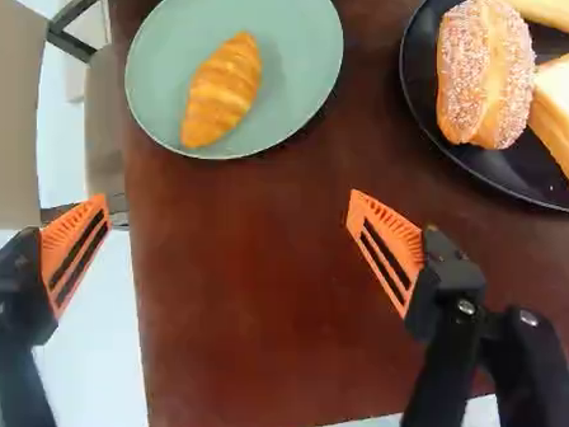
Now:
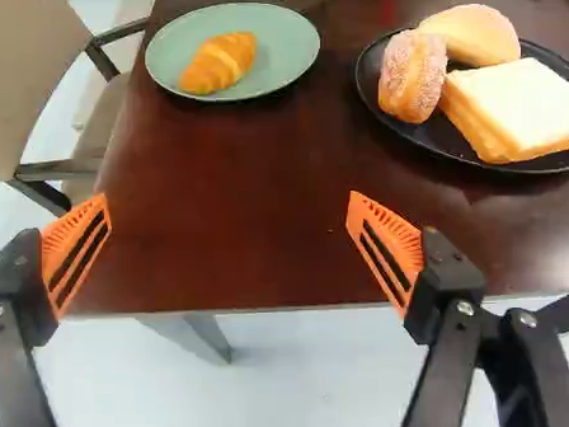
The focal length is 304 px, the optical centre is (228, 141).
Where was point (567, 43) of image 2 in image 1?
out of view
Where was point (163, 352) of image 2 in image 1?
hidden
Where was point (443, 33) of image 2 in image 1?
out of view
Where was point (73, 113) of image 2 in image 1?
[61, 87]
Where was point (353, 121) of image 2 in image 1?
[407, 152]
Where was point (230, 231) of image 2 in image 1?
[294, 338]
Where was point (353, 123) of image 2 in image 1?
[407, 156]
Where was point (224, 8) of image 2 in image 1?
out of view
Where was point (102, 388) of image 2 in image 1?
hidden
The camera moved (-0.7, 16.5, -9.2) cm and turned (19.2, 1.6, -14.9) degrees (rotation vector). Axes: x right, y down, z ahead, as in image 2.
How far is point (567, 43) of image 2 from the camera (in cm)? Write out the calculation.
Match in image 1: out of view, so can't triangulate
Depth ≈ 39.9 cm
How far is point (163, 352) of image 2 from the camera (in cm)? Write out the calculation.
Match in image 1: hidden, so can't triangulate
Depth ≈ 82.8 cm
